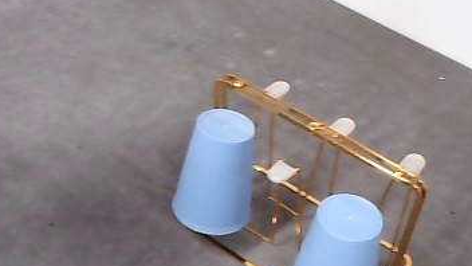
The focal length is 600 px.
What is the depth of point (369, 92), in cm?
84.7
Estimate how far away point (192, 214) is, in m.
0.572
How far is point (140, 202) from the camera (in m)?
0.680
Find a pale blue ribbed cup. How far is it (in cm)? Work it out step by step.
Position in the image: (213, 190)
Endpoints: (209, 234), (217, 109)
Size in pixels = sqrt((217 - 209)**2 + (234 - 109)**2) = 125 px
Physical size ~ 12.1 cm
Distance = focal length * physical size / size in pixels = 600 * 12.1 / 125 = 58.1 cm
